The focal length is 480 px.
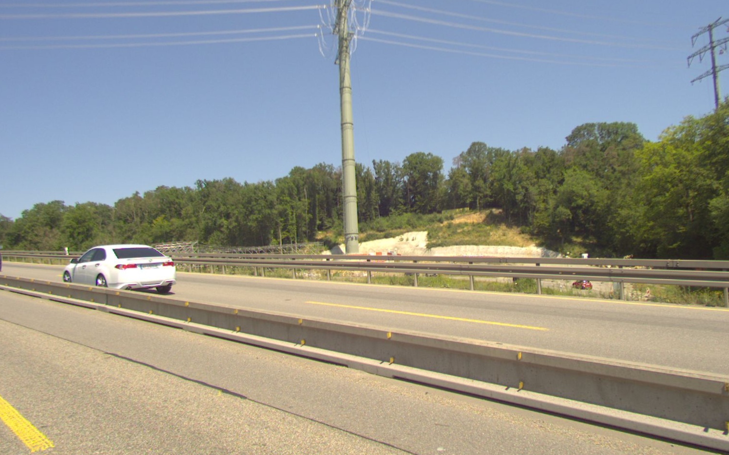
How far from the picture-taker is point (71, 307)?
458 inches

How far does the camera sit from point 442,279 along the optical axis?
15672 millimetres

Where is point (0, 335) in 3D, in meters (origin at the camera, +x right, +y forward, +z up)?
(-6.01, 8.11, -1.74)

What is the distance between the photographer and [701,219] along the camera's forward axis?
71171mm

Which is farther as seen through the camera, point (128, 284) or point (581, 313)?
point (128, 284)

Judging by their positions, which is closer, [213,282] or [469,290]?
[469,290]

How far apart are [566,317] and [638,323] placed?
1.13 m

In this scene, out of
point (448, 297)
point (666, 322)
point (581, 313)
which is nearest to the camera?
point (666, 322)

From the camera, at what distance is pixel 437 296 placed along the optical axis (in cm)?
1198

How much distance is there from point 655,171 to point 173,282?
269ft

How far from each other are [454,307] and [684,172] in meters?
79.1

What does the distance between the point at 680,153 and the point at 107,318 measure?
8562 cm

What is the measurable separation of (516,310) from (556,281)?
3.90 m

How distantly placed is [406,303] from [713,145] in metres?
75.4

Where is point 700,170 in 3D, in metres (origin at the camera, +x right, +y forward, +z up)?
(46.99, 66.27, 7.79)

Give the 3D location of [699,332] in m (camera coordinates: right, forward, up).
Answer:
(4.91, 6.91, -1.50)

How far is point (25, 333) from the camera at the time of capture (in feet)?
27.3

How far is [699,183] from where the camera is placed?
64.9m

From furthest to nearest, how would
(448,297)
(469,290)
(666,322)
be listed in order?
1. (469,290)
2. (448,297)
3. (666,322)

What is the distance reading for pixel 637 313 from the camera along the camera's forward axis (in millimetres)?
8791

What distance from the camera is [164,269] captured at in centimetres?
1227

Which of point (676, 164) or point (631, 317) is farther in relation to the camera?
point (676, 164)

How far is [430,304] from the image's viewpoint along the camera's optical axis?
10.6m
